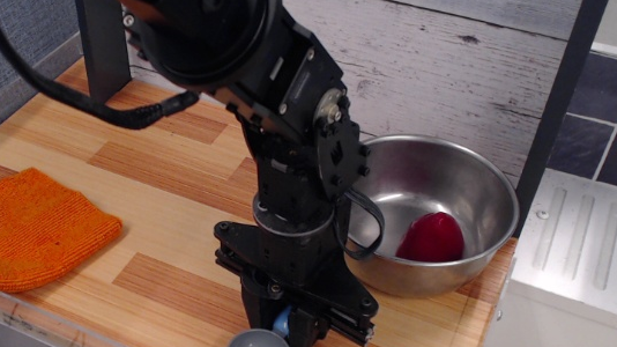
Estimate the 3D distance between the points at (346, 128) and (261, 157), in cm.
4.2
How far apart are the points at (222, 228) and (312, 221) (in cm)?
7.5
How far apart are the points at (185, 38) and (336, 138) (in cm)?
10.5
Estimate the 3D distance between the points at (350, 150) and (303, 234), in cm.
4.6
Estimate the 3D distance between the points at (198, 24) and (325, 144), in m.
0.103
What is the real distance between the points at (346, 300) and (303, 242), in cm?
4.2
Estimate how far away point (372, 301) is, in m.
0.357
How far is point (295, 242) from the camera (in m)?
0.341
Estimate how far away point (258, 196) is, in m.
0.340
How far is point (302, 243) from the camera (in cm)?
33.9
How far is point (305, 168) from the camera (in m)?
0.310
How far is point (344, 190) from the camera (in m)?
0.328
